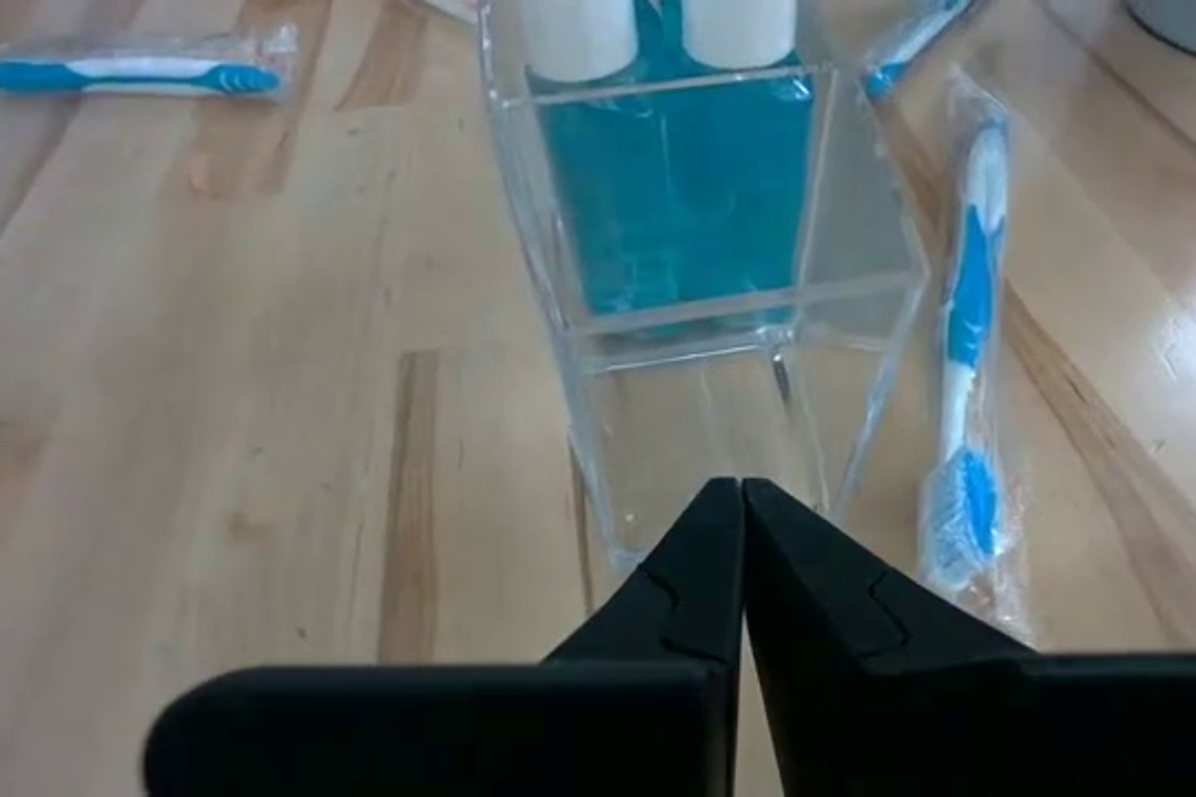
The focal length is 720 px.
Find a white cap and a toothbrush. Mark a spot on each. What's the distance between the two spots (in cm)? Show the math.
White cap: at (738, 34), depth ≈ 13.9 cm
Toothbrush: at (960, 516), depth ≈ 14.8 cm
Difference across the image ≈ 10.5 cm
Depth difference = 14.8 - 13.9 = 0.9 cm
Total distance = √(difference across the image² + depth difference²) = √(10.5² + 0.9²) = 10.5 cm
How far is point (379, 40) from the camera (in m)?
0.303
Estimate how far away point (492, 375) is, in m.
0.193
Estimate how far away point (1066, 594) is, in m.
0.153
